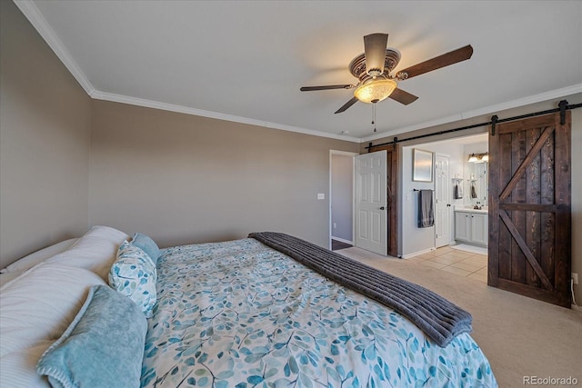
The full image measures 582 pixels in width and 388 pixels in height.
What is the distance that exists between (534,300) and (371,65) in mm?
3371

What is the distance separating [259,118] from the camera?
3549mm

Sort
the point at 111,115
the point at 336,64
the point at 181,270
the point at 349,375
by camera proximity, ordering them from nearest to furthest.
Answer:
the point at 349,375 < the point at 181,270 < the point at 336,64 < the point at 111,115

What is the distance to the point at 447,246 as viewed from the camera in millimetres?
5023

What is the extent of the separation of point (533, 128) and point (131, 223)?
203 inches

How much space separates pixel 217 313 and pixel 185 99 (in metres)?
2.67

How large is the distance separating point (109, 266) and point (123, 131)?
2.18 m

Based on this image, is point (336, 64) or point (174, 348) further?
point (336, 64)

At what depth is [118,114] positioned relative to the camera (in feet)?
8.96

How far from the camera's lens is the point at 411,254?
4309mm

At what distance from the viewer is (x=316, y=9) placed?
56.4 inches

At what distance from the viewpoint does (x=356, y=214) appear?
16.5 feet

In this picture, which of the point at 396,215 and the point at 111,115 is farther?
the point at 396,215

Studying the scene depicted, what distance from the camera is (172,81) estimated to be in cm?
235

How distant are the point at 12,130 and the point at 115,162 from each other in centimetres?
147

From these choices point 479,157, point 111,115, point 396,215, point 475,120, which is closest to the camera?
point 111,115

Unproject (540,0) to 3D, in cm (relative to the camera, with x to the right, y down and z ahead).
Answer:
(156, -121, 137)

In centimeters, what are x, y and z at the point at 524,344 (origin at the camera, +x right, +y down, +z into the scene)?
(199, 129, 187)

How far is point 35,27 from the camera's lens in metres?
1.52

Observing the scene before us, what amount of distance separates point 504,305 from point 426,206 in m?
2.23

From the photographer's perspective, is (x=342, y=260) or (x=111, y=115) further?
(x=111, y=115)

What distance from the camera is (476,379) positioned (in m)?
1.04

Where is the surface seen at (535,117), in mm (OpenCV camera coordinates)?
(2971, -929, 2660)
